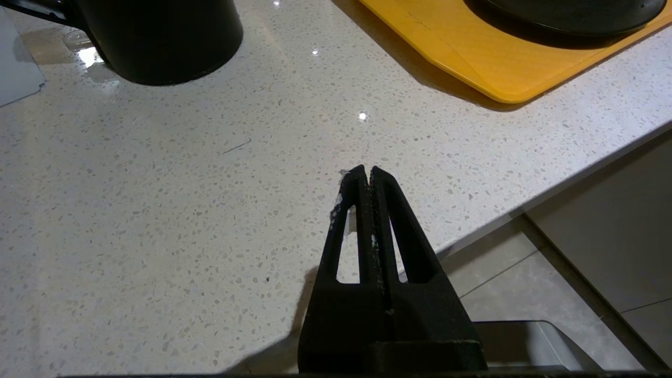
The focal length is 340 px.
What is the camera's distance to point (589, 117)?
0.971 ft

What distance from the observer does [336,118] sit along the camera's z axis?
0.977 ft

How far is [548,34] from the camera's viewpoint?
34.9 centimetres

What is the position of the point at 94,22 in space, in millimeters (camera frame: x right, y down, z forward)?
(-198, -140, 279)

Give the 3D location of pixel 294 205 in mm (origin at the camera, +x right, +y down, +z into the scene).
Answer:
(-31, 8, 254)

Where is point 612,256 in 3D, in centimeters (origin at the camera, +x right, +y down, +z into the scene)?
(71.1, 16.0, 87.4)

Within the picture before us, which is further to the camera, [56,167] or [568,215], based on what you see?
[568,215]

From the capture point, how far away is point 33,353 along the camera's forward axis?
0.205 metres

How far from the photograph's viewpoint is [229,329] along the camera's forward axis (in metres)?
0.210

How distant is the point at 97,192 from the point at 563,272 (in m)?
1.244

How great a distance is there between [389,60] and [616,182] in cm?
74.4

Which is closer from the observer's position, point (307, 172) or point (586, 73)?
point (307, 172)

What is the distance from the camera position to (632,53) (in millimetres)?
339

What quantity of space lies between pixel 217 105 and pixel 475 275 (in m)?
1.012

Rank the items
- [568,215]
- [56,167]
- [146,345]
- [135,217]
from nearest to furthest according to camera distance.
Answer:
[146,345] → [135,217] → [56,167] → [568,215]

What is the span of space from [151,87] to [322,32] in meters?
0.178

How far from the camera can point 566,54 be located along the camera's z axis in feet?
1.100

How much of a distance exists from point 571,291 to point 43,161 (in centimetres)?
128.5

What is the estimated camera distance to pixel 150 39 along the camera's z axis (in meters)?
0.285

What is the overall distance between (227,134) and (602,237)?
38.71 inches

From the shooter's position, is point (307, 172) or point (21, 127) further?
point (21, 127)

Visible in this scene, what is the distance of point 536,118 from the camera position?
0.296 m

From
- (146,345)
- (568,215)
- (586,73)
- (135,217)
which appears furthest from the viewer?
(568,215)
